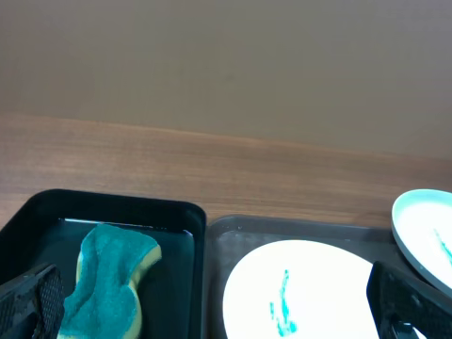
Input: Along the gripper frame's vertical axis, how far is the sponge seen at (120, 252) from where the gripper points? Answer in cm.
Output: 11.8cm down
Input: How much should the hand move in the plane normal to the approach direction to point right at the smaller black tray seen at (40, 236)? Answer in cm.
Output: 18.5cm left; 13.2cm down
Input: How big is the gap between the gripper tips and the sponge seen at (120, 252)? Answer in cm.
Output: 20.7cm
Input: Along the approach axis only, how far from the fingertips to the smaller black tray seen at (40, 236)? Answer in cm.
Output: 18.6cm
